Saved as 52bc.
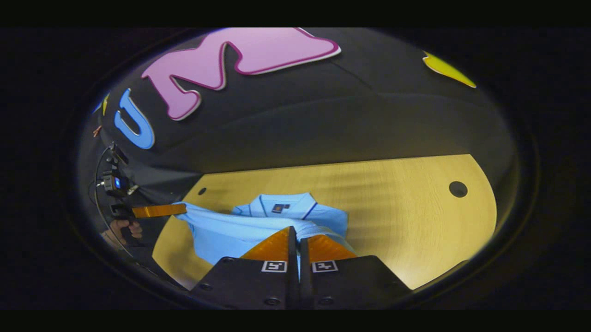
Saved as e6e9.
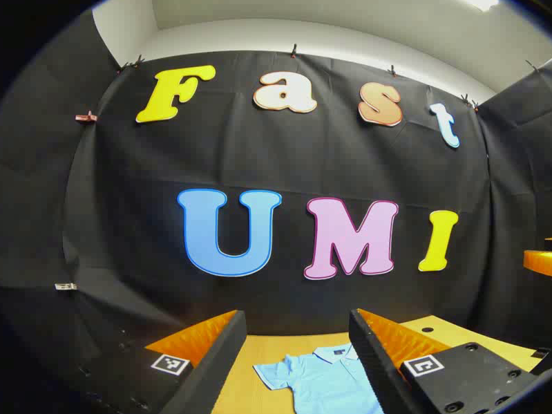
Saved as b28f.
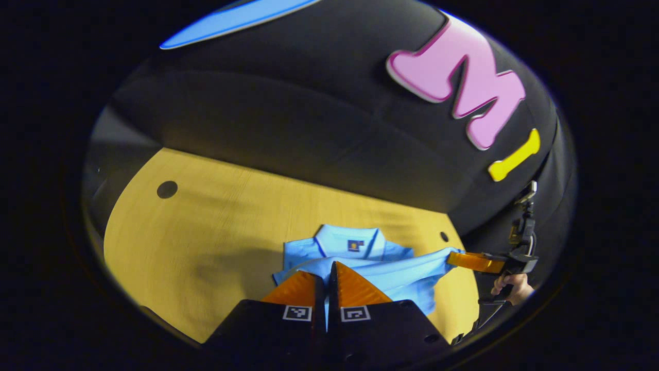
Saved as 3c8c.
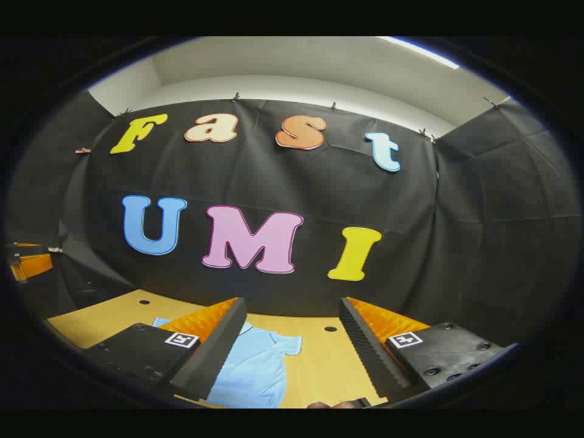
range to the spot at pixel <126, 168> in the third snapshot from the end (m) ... 0.70
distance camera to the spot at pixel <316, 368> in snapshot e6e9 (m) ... 0.52
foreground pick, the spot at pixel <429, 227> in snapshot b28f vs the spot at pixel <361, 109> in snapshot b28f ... spot at pixel <361, 109> in snapshot b28f
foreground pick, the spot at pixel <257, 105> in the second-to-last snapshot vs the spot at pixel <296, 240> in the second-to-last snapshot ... spot at pixel <257, 105> in the second-to-last snapshot
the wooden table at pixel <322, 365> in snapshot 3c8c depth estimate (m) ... 0.49
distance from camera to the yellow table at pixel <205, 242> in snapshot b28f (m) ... 0.22
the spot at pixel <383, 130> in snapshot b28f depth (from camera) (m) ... 0.24
